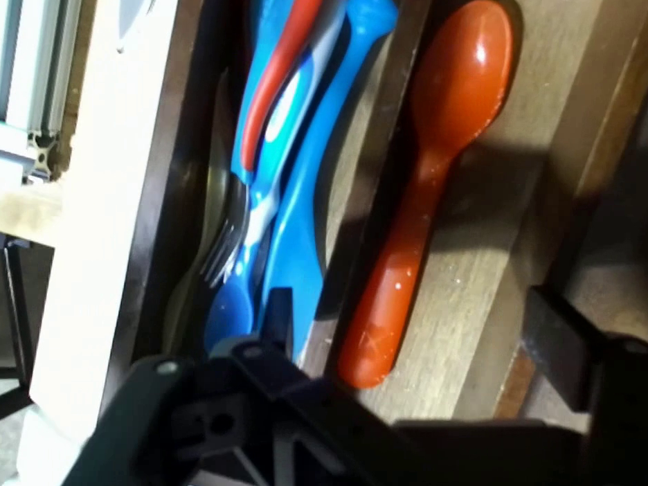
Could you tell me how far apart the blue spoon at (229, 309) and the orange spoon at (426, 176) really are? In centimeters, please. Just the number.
9.7
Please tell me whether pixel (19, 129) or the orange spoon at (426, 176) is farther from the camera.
pixel (19, 129)
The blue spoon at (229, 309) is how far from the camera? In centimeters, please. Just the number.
21.2
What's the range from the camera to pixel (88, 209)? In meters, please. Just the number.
0.295
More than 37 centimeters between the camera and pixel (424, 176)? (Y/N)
N
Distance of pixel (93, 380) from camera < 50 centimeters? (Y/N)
Y
